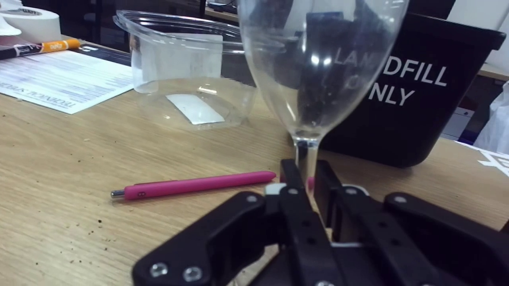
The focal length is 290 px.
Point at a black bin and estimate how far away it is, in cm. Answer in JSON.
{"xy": [387, 134], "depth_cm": 34.2}
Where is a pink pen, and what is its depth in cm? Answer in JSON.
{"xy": [156, 189], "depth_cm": 23.6}
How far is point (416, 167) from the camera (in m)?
0.383
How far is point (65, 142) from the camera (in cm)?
28.5
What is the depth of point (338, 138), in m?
0.360
